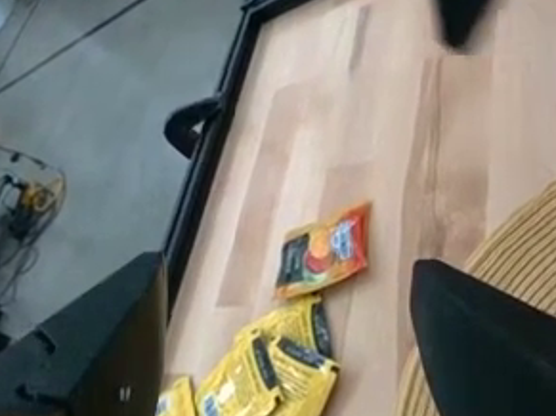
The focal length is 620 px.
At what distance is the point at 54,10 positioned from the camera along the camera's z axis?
193.65 inches

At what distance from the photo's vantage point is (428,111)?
0.447 meters

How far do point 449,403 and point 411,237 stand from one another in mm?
313

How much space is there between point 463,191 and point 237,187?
0.728 feet

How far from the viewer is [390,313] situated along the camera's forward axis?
0.384m

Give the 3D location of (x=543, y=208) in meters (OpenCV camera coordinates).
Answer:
(0.145, 0.000, 0.349)

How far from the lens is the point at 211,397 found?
0.433 m

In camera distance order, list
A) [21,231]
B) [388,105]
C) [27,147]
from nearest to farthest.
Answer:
[388,105], [21,231], [27,147]

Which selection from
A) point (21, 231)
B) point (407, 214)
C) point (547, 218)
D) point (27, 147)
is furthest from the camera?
point (27, 147)

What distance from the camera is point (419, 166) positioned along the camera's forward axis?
42.7 centimetres

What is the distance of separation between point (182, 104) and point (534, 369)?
267.1cm

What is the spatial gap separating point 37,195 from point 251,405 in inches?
115.18

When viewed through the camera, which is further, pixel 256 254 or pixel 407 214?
pixel 256 254

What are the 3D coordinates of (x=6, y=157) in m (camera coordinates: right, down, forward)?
(-1.570, -0.293, 3.472)

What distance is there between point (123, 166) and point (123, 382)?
2726mm

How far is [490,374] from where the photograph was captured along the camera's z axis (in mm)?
83

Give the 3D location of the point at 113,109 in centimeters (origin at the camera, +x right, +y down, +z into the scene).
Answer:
(-84.9, -50.8, 312.3)

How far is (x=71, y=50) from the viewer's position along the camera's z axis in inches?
162.24

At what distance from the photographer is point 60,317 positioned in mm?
79

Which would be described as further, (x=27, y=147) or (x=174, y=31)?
(x=27, y=147)

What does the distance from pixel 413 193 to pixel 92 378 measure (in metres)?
0.370

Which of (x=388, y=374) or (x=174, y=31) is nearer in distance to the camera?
(x=388, y=374)

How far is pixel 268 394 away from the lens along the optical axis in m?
0.397
